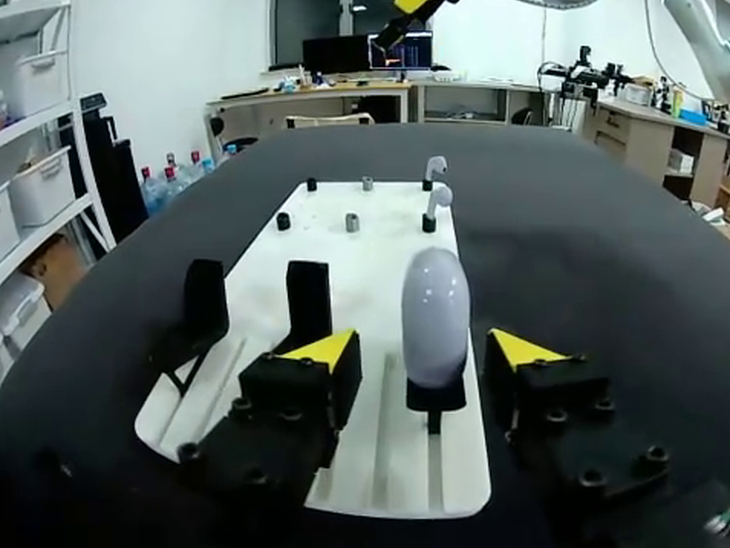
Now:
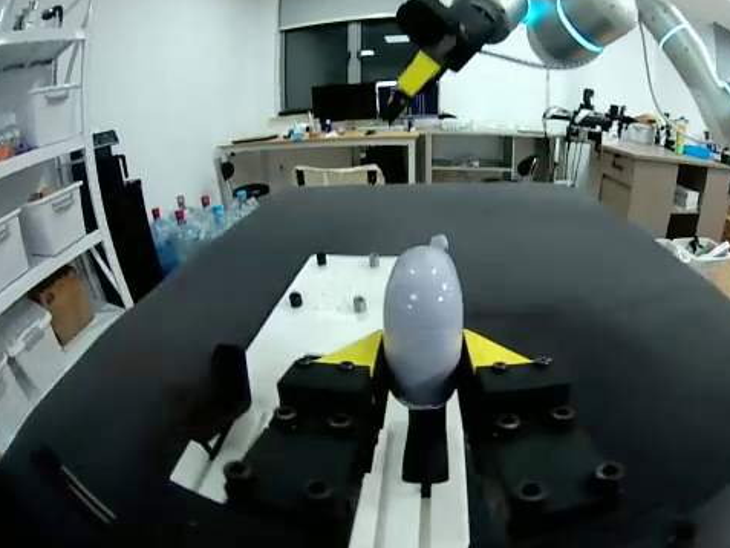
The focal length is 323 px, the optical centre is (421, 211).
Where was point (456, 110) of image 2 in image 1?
[450, 63]
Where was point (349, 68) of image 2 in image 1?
[341, 21]
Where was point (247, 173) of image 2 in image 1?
[237, 128]
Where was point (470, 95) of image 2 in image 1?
[464, 51]
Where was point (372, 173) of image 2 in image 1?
[364, 120]
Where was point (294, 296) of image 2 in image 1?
[282, 217]
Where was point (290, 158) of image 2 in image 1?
[280, 111]
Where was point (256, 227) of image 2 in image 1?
[244, 164]
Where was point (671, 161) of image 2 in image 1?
[667, 123]
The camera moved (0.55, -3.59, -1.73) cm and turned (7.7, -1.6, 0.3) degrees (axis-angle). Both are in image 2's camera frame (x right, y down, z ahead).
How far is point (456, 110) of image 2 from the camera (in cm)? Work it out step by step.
Same point in image 1: (450, 63)
Lens distortion: too large to triangulate
Estimated depth ≈ 278.9 cm
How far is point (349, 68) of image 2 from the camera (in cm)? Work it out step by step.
Same point in image 1: (341, 21)
Lens distortion: too large to triangulate
Estimated depth ≈ 284.8 cm
